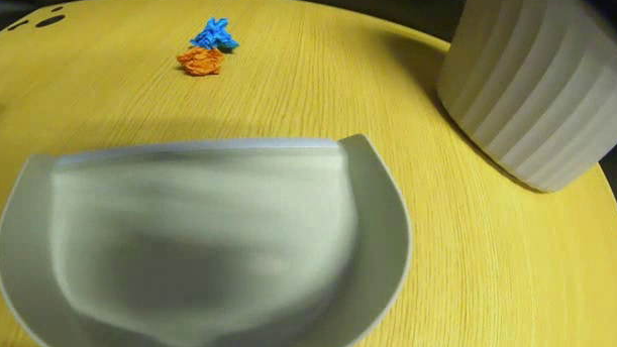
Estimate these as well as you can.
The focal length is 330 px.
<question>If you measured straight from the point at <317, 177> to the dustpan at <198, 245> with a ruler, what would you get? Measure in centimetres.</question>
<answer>~8.1 cm</answer>
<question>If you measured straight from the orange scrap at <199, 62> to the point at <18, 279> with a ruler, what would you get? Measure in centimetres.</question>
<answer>~23.2 cm</answer>
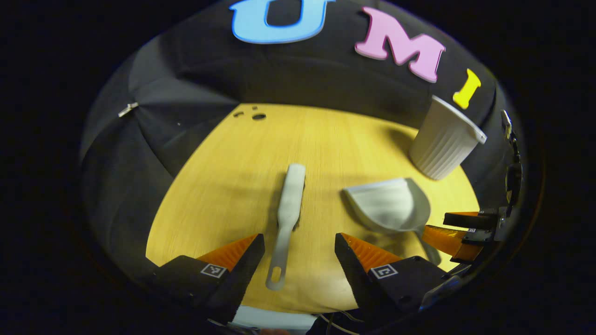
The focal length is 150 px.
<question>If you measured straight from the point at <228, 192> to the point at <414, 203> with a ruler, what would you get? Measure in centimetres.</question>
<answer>~44.3 cm</answer>
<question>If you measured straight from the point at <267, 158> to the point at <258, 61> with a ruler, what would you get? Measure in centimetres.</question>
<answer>~43.4 cm</answer>
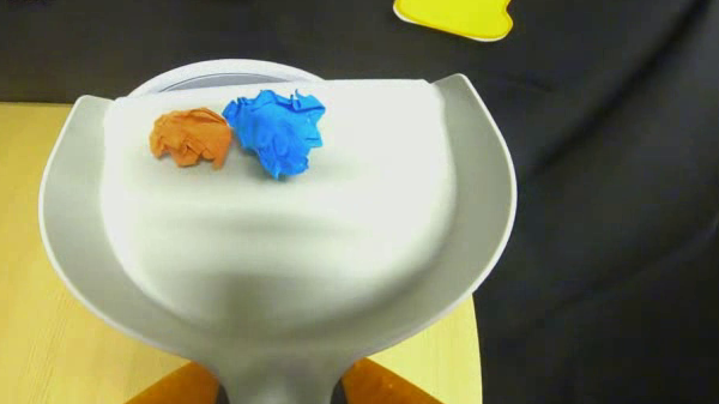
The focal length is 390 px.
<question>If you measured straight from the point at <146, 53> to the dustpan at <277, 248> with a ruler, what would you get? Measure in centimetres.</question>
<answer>~40.5 cm</answer>
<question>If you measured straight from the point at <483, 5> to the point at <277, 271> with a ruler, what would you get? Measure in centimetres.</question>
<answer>~39.5 cm</answer>
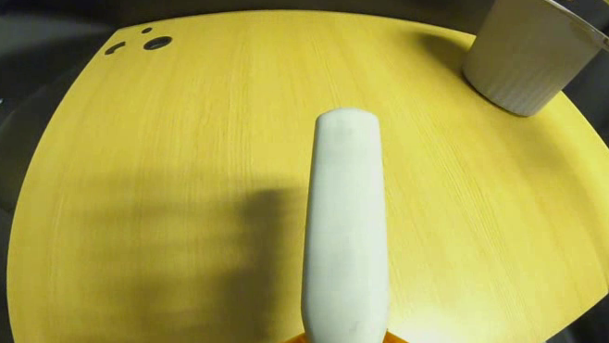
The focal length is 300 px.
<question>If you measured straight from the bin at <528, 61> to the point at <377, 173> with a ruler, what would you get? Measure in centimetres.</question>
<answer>~38.4 cm</answer>
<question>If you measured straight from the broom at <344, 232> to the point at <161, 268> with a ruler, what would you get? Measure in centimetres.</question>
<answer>~19.1 cm</answer>
